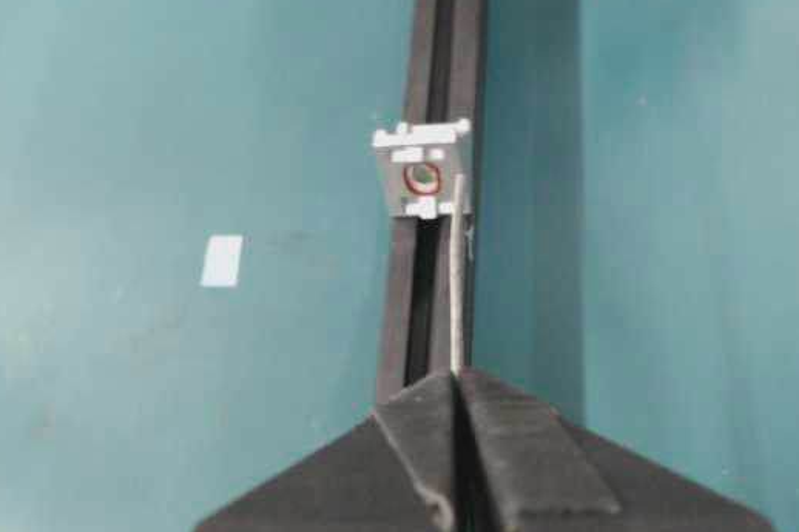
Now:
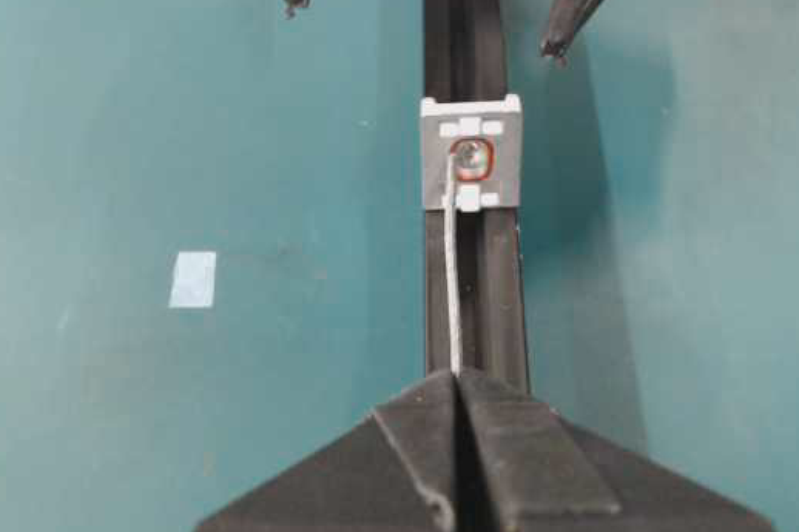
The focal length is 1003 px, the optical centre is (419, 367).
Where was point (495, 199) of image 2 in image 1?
[451, 207]
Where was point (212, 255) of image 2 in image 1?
[239, 239]
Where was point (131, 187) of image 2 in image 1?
[176, 178]
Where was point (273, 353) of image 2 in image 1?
[282, 328]
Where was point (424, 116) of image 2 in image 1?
[377, 146]
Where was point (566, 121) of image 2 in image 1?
[554, 113]
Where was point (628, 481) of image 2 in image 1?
on the gripper
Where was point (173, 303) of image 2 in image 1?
[204, 281]
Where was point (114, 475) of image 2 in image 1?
[150, 428]
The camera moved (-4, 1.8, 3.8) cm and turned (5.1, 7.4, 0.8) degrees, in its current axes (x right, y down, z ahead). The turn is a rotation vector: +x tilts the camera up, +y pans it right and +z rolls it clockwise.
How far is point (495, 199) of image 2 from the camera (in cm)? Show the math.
Match in image 1: (451, 207)
Lens distortion: small
With the camera's turn undone = (451, 207) rotated by (-5.1, -7.4, -0.8) degrees = (320, 298)
Disparity in x = 320 - 495 = -175 px
Pixels from centre = 320 - 419 = -99 px
Depth = (focal length · move right - pixels from centre · move ahead) / disparity = (1003 · (-4) - (-99) · 3.8) / (-175) = (-4012 - (-376.2)) / (-175) = -3635.8 / (-175) = 20.8 cm
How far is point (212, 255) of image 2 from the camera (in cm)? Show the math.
Match in image 1: (239, 239)
Lens distortion: small
With the camera's turn undone = (239, 239) rotated by (-5.1, -7.4, -0.8) degrees = (102, 330)
Disparity in x = 102 - 212 = -110 px
Pixels from centre = 102 - 419 = -317 px
Depth = (focal length · move right - pixels from centre · move ahead) / disparity = (1003 · (-4) - (-317) · 3.8) / (-110) = (-4012 - (-1204.6)) / (-110) = -2807.4 / (-110) = 25.5 cm
